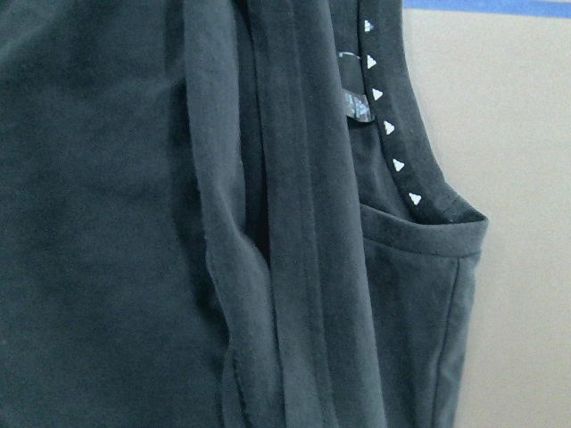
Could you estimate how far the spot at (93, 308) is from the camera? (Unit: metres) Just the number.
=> 0.173
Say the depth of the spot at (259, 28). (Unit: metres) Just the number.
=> 0.196
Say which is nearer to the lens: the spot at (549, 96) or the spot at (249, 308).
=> spot at (249, 308)
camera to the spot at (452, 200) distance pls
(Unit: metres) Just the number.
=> 0.204
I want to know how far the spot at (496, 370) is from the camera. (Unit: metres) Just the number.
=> 0.204
